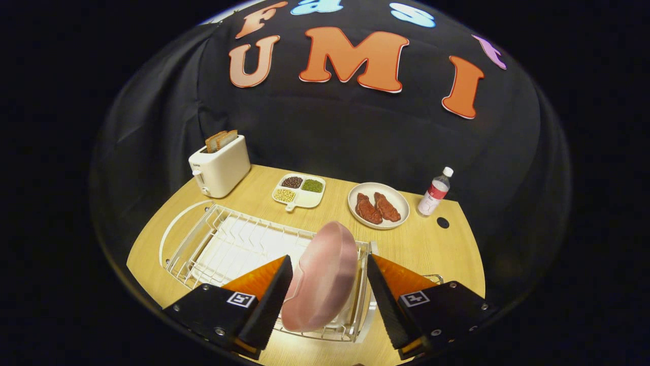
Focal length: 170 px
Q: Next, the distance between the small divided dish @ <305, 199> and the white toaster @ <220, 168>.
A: 262 millimetres
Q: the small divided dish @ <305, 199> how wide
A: 143 millimetres
